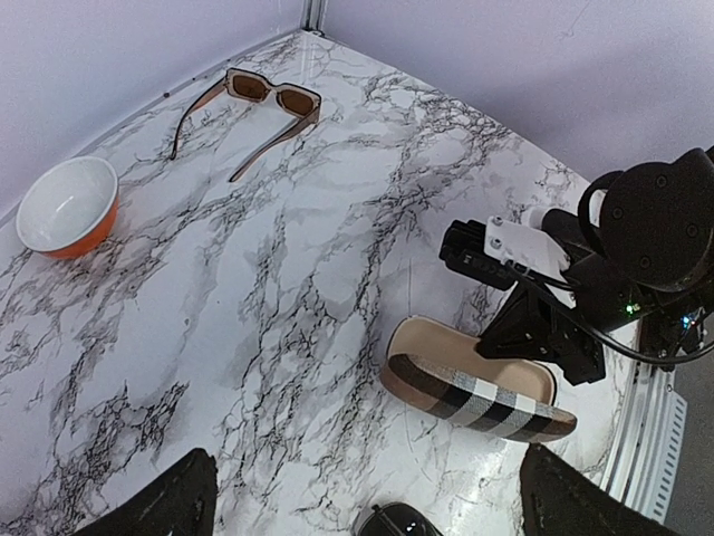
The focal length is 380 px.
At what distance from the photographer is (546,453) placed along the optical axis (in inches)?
3.18

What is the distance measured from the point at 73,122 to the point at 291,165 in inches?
12.05

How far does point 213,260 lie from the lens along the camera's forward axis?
33.8 centimetres

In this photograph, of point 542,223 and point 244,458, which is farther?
point 542,223

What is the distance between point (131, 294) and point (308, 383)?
0.186 m

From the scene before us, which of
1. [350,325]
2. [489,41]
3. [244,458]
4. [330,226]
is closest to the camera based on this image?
[244,458]

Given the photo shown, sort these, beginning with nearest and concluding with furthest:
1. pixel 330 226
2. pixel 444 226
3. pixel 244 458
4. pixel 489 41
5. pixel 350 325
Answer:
pixel 244 458
pixel 350 325
pixel 330 226
pixel 444 226
pixel 489 41

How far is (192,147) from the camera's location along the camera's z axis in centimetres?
40.6

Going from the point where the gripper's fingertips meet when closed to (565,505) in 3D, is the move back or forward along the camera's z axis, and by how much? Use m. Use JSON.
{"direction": "back", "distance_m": 0.027}

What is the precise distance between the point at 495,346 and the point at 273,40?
617mm

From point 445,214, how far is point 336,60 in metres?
0.346

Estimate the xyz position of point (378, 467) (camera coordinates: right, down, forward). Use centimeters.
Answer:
(1.2, 15.3, 27.5)

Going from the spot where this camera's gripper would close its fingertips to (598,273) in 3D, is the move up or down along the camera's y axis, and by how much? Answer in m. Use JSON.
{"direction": "up", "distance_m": 0.055}

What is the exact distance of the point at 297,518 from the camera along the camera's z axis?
244mm

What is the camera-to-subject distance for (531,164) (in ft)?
1.659

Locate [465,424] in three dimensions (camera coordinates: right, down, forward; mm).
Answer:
(71, 104, 242)

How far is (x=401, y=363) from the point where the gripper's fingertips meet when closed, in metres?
0.160

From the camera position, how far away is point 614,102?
1.506ft

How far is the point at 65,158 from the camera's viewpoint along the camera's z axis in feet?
1.229

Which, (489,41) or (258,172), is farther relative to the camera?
(489,41)

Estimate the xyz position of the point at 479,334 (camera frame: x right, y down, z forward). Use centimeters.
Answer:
(11.1, 5.7, 35.1)

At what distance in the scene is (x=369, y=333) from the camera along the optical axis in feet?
1.088

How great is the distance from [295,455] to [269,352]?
0.289 ft

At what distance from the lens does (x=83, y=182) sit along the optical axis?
0.311 m

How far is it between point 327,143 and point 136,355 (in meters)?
0.321

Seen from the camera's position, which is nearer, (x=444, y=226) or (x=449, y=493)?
(x=449, y=493)

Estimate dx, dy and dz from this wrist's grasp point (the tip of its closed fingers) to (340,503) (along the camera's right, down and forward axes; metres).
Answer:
(-0.019, 0.123, 0.163)
